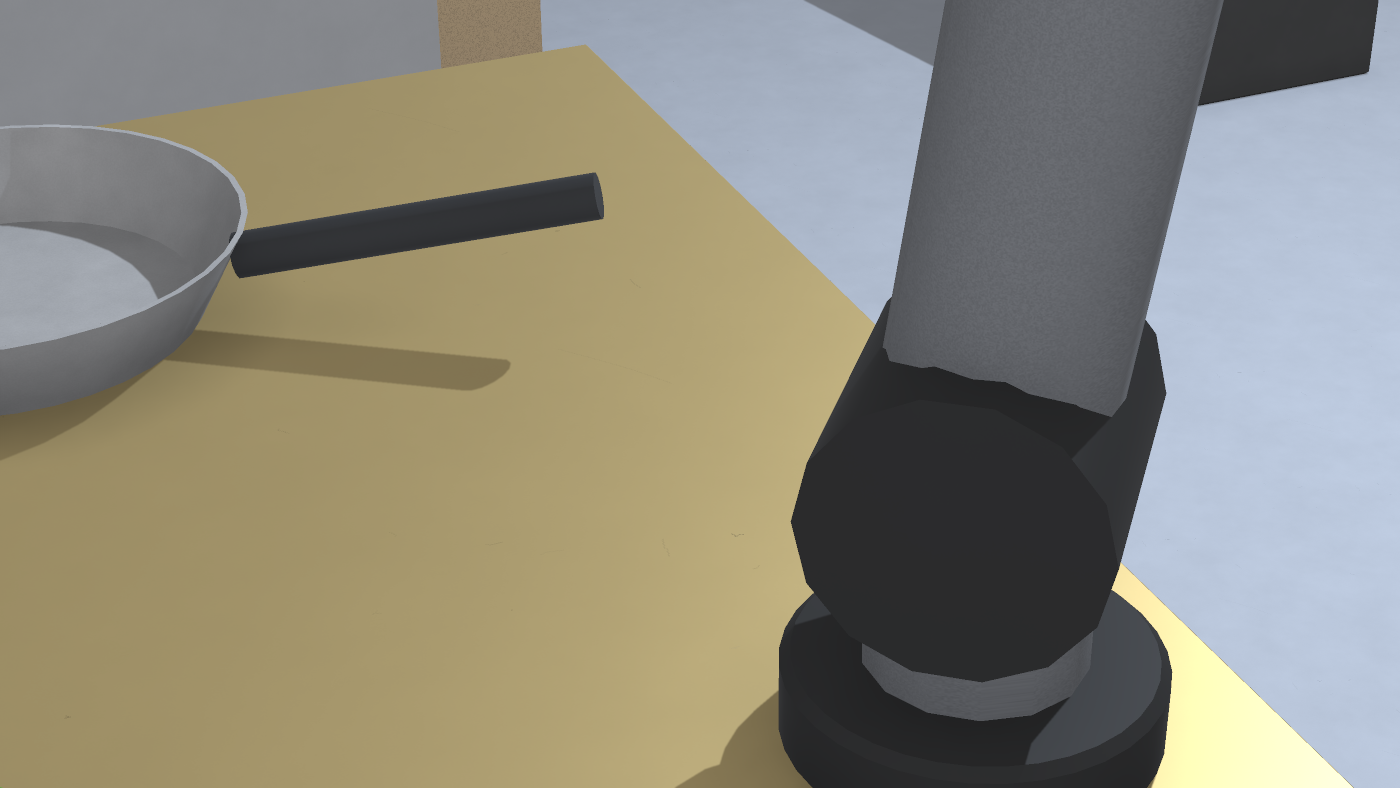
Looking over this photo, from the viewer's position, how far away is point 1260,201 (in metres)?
2.88

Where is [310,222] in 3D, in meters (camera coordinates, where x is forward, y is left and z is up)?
(1.137, 0.179, 0.079)

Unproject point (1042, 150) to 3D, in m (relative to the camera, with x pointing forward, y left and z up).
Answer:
(0.729, -0.101, 0.072)

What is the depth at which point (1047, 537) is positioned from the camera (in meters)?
0.77

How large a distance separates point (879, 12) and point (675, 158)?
2145 mm

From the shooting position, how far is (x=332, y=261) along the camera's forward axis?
1.14 meters

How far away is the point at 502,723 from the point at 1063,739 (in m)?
0.20

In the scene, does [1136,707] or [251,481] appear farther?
[251,481]

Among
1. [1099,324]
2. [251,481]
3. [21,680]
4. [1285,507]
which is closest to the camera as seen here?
[1099,324]

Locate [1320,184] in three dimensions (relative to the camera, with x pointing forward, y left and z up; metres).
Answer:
(2.920, -0.732, 0.247)

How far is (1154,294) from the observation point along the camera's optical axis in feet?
8.80

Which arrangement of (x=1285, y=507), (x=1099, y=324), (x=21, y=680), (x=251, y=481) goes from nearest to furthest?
(x=1099, y=324), (x=21, y=680), (x=251, y=481), (x=1285, y=507)

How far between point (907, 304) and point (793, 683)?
0.15 meters

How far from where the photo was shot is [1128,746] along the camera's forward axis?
0.83m

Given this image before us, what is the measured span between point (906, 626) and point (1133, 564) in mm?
1466

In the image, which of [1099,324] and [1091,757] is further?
[1091,757]

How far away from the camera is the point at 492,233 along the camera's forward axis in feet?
3.70

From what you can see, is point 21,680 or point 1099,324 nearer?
point 1099,324

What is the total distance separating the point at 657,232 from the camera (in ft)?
4.07

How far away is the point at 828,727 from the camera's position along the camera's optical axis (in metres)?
0.84

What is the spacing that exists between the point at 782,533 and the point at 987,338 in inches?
10.03

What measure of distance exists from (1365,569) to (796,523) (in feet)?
5.05

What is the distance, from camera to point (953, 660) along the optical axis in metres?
0.81
